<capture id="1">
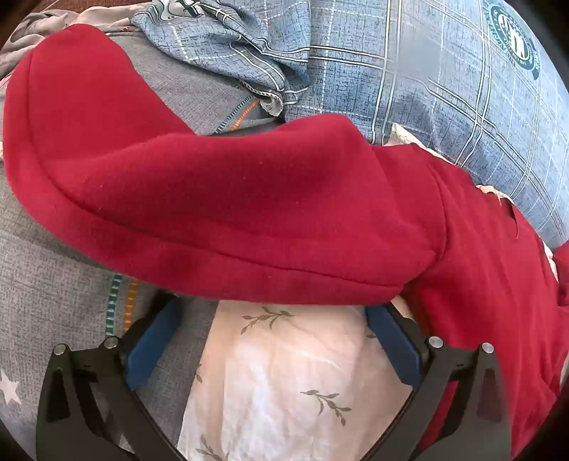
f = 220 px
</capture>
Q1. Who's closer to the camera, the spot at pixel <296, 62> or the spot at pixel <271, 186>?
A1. Should be the spot at pixel <271, 186>.

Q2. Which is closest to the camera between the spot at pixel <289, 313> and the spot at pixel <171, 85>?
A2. The spot at pixel <289, 313> is nearer.

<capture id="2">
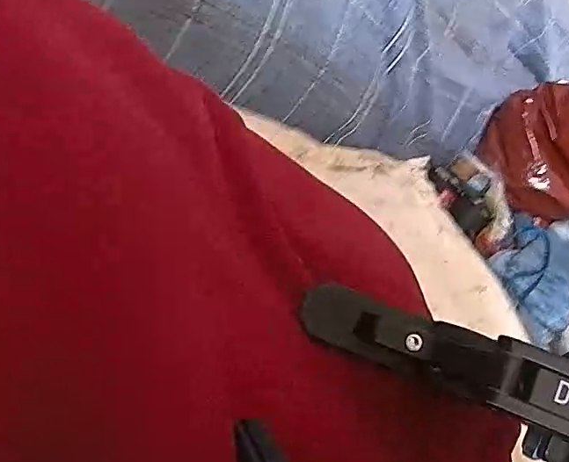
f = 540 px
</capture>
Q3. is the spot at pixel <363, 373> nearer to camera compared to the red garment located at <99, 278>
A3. No

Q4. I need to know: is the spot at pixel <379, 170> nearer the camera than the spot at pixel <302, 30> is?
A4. No

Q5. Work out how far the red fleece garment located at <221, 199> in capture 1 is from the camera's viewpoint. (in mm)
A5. It's about 77mm away.

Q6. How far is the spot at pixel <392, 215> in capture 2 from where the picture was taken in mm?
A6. About 560mm.

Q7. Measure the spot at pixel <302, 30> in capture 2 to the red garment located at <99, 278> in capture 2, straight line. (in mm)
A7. Roughly 397mm in a straight line.

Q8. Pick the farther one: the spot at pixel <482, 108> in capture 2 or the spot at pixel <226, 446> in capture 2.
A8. The spot at pixel <482, 108> in capture 2 is the farther one.

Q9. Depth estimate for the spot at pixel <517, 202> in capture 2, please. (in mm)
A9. I'd say 761mm.

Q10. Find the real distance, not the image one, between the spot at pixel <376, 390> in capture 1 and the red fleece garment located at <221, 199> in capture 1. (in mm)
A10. It comes to 110mm.

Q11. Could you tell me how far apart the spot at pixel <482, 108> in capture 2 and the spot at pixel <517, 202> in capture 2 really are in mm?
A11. Around 142mm.

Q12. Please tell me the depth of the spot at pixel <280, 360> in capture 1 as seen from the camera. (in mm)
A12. It's roughly 86mm from the lens.

